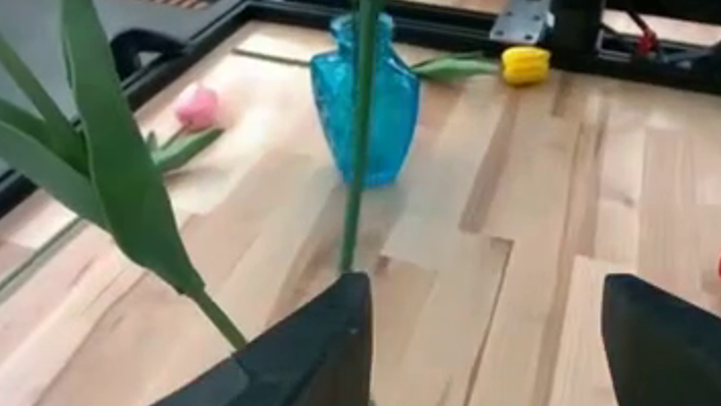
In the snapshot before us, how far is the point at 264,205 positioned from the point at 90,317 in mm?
143

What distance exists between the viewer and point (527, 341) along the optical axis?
0.40 metres

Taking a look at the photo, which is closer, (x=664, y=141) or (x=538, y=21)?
(x=664, y=141)

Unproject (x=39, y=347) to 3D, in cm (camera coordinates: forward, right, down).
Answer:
(41.3, -18.7, 8.5)

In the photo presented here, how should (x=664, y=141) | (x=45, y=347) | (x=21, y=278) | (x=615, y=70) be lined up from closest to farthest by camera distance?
(x=45, y=347)
(x=21, y=278)
(x=664, y=141)
(x=615, y=70)

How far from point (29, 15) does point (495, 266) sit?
2.97 meters

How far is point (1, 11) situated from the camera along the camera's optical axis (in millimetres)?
2938

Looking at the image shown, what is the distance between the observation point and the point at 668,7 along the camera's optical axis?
180mm

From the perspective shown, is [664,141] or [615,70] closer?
[664,141]

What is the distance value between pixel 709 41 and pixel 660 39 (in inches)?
2.93

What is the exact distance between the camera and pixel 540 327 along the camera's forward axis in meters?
0.41

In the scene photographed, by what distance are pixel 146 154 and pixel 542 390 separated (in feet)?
0.90

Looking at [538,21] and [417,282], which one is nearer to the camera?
[417,282]

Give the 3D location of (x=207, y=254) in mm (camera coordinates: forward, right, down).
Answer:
(474, -104, 35)

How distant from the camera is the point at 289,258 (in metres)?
0.47

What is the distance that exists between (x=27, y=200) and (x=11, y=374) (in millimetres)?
167

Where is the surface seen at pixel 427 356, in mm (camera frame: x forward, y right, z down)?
(398, 42, 92)

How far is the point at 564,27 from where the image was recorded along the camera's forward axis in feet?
2.18

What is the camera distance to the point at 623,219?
487mm

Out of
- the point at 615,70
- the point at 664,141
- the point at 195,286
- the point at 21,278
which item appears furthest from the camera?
the point at 615,70

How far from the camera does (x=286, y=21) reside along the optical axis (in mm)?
766

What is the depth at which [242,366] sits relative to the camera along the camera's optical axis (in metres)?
0.07

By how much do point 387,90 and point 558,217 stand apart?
161mm
